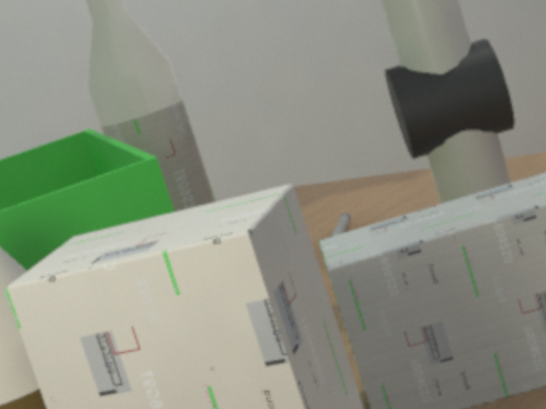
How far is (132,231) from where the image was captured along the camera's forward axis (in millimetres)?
485

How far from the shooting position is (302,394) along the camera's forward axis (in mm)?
437

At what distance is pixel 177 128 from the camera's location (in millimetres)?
1062

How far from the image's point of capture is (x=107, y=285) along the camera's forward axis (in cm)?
44.2

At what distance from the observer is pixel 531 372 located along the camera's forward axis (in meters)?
0.65

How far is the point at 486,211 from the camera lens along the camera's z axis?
652 millimetres

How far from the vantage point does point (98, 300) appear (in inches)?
17.51

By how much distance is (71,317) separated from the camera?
0.45m
